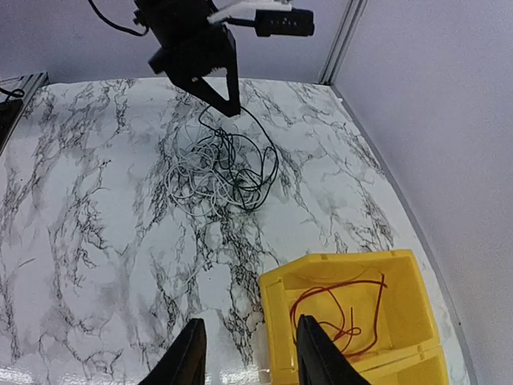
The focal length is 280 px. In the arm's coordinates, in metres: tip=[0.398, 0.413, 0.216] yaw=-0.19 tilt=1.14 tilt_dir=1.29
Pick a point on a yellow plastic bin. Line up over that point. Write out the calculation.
Yellow plastic bin: pixel (406, 325)
Where the gripper would land: (213, 360)
Error right in the picture ≈ 0.218 m
Error up in the picture ≈ 0.022 m
Picture right, in the arm's axes = (cos(yaw), sin(yaw)) = (cos(-0.19), sin(-0.19)) = (0.982, -0.189)
Picture up, in the arm's axes = (-sin(yaw), cos(yaw)) = (0.189, 0.982)
Move = error right × picture right + error up × picture up = 0.218 × (0.982, -0.189) + 0.022 × (0.189, 0.982) = (0.218, -0.020) m
Target = tip + move = (0.398, 0.413) + (0.218, -0.020) = (0.616, 0.393) m
Distance to move = √(0.218² + (-0.020)²) = 0.219 m
Already lined up (within 0.02 m)? 0.219 ≥ 0.02, so no
